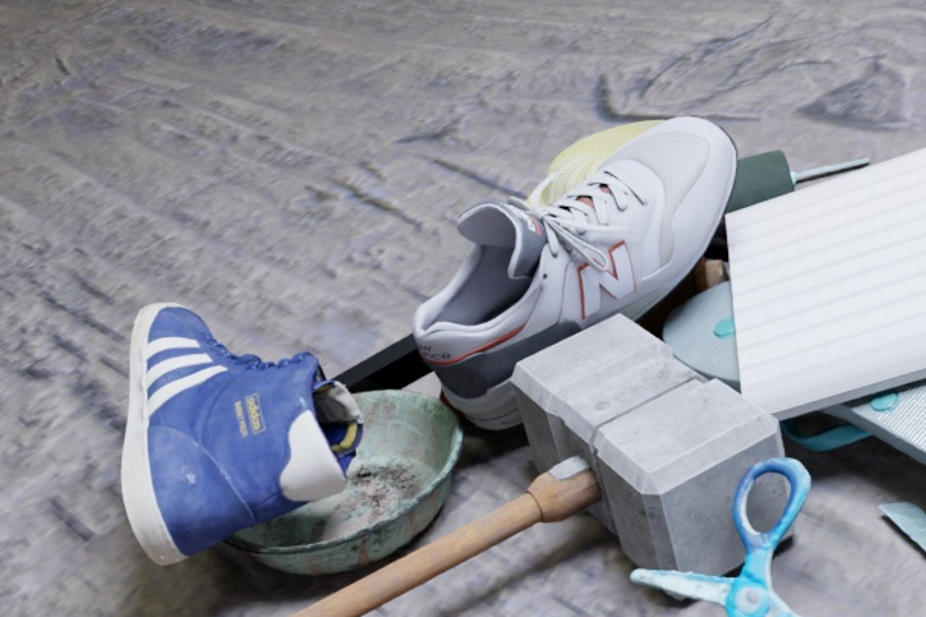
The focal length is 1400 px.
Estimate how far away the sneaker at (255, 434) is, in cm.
83.1
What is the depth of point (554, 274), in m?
0.778
